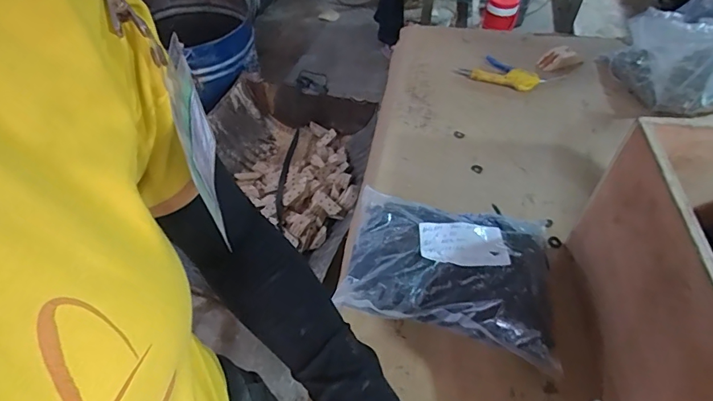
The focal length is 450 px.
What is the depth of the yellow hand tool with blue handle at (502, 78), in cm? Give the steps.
Edges: (458, 69), (534, 87)
Real size ≈ 16.1 cm
Size in pixels = sqrt((534 - 458)^2 + (87 - 69)^2) = 78 px
Depth = focal length * real size / size in pixels = 450 * 16.1 / 78 = 92.9 cm
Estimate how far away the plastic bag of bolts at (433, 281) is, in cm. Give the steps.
Edges: (333, 301), (558, 363)
Real size ≈ 31.0 cm
Size in pixels = sqrt((558 - 333)^2 + (363 - 301)^2) = 233 px
Depth = focal length * real size / size in pixels = 450 * 31.0 / 233 = 59.9 cm
